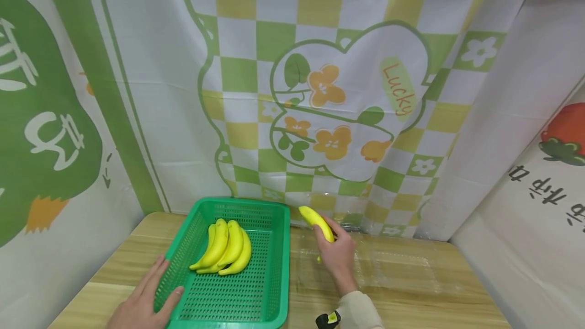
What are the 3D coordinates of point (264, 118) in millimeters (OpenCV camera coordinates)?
(-80, -115, 507)

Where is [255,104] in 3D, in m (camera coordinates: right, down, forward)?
(-0.096, -0.146, 0.492)

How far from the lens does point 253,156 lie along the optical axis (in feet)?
1.812

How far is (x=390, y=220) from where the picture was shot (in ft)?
2.265

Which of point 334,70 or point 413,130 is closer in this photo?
point 334,70

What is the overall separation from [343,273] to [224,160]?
1.309 feet

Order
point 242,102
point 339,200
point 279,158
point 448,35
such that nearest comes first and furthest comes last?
point 448,35
point 242,102
point 279,158
point 339,200

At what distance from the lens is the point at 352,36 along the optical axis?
0.389 metres

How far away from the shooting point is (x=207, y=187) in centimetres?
79.1

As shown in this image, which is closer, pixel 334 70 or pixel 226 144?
pixel 334 70

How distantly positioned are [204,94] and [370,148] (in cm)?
38.5

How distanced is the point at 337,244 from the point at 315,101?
0.333 m

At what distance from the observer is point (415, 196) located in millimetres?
632

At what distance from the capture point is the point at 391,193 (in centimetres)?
64.6

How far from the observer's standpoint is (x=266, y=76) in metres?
0.452

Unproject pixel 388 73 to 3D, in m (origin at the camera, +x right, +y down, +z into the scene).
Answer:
(0.170, -0.192, 0.429)

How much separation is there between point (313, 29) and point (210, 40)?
0.188 m

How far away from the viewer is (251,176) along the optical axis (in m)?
0.603

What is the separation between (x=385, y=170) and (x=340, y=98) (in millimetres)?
286

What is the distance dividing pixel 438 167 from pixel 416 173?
53 millimetres

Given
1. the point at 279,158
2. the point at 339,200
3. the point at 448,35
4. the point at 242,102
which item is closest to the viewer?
the point at 448,35

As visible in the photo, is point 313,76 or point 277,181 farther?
point 277,181

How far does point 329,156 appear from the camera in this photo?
0.538 m
